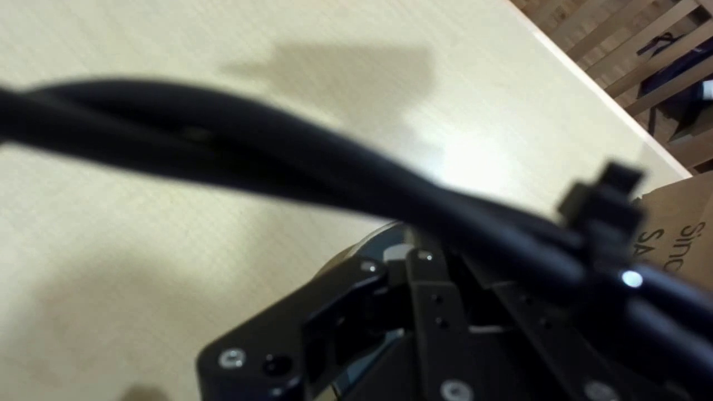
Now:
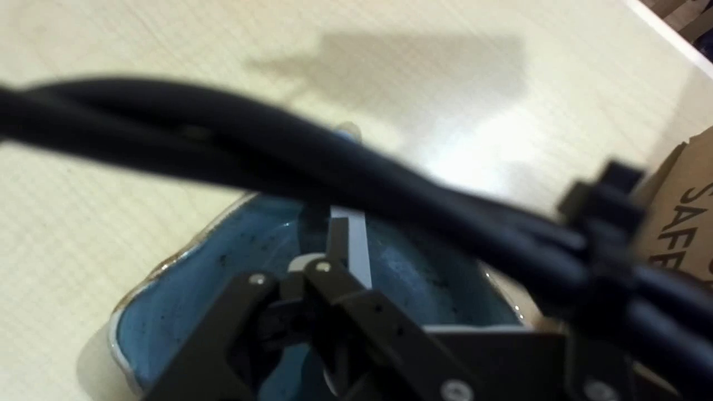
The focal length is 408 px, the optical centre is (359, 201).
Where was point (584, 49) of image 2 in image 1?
[572, 128]
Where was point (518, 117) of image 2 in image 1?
[529, 177]
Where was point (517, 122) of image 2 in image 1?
[529, 180]
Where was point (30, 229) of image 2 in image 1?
[217, 253]
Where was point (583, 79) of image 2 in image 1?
[571, 150]
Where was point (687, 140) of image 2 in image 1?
[640, 195]
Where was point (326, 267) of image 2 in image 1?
on the gripper
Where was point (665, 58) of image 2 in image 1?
[626, 135]
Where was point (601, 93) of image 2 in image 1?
[584, 160]
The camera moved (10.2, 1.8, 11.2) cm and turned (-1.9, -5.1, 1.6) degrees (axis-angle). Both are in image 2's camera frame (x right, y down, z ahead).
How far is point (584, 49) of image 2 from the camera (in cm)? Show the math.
Match in image 1: (572, 128)
Lens distortion: small
Corrected for the turn = (572, 128) rotated by (1.9, 5.1, -1.6) degrees = (620, 103)
Shift in y = 103 − 49 = 54 px
Pixels from centre = 103 − 201 = -98 px
Depth = (focal length × move down − pixels from centre × move ahead) / shift = (408 × 1.8 − (-98) × 11.2) / 54 = (734.4 − (-1097.6)) / 54 = 1832 / 54 = 33.9 cm
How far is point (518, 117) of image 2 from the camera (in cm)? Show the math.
Match in image 1: (529, 177)
Lens distortion: small
Corrected for the turn = (529, 177) rotated by (1.9, 5.1, -1.6) degrees = (573, 157)
Shift in x = 573 − 518 = 55 px
Pixels from centre = 573 − 359 = 214 px
Depth = (focal length × move right − pixels from centre × move ahead) / shift = (408 × 10.2 − 214 × 11.2) / 55 = (4161.6 − 2396.8) / 55 = 1764.8 / 55 = 32.1 cm
